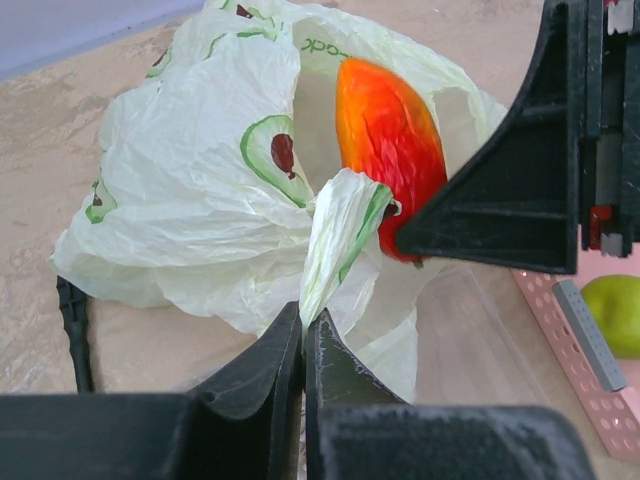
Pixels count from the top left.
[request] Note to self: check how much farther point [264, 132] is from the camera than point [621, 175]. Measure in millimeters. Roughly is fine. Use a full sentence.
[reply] Along the optical axis, point [264, 132] is offset behind point [621, 175] by 64 mm.
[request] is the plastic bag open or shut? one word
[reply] Open
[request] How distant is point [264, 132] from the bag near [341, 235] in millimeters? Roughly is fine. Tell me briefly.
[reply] Straight-line distance, the bag near [341, 235] to point [264, 132]: 99 mm.
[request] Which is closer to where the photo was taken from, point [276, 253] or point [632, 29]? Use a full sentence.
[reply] For point [276, 253] versus point [632, 29], closer to the camera is point [632, 29].
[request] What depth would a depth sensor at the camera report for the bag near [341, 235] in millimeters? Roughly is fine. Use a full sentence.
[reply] The bag near [341, 235] appears at a camera distance of 134 mm.
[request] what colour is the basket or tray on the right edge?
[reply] It's pink.
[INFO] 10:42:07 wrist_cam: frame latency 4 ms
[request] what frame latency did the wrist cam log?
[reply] 4 ms
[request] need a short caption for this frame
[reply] Grippers handling produce and a plastic bag
